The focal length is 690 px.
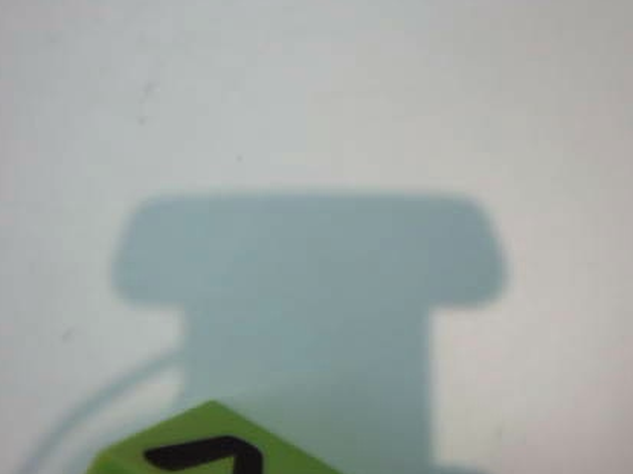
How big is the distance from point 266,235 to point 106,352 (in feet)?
0.142

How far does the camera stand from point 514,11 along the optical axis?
0.475ft

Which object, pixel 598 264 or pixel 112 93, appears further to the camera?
pixel 112 93

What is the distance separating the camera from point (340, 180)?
14.9cm

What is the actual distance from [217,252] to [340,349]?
34mm

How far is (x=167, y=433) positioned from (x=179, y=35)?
8.5cm

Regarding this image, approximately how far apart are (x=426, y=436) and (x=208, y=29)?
10.0 centimetres

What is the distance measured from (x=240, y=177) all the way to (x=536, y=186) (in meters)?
0.063

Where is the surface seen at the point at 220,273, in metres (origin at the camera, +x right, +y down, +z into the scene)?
(-0.021, 0.008, 0.153)

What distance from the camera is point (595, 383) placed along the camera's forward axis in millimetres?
137

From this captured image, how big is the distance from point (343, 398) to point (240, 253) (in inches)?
1.51

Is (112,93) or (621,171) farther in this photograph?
(112,93)

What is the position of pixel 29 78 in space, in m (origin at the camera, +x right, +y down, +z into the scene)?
(-0.063, -0.035, 0.163)

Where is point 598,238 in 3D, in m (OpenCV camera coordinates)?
(0.058, 0.000, 0.138)

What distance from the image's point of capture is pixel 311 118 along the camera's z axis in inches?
5.95

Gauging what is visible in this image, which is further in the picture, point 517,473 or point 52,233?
point 52,233

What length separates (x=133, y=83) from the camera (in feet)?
0.521

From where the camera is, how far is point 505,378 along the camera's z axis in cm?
14.0

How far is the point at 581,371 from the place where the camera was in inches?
5.41

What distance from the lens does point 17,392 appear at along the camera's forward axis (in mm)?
159

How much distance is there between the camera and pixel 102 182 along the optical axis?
0.521 feet
